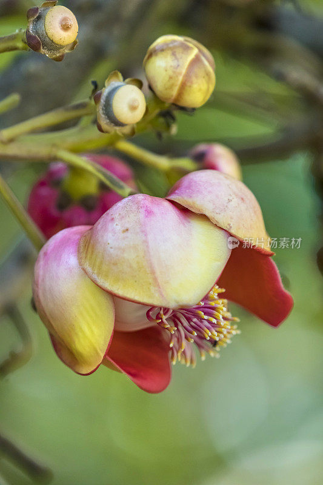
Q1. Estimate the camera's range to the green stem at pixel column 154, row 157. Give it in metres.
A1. 0.367

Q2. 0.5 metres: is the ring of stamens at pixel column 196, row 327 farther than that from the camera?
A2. Nope

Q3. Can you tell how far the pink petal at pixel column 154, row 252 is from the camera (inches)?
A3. 10.9

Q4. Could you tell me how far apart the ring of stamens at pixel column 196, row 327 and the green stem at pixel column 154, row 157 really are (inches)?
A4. 3.2

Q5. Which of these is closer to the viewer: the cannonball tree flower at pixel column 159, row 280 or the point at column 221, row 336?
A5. cannonball tree flower at pixel column 159, row 280

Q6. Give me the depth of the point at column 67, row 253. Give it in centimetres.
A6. 29.0

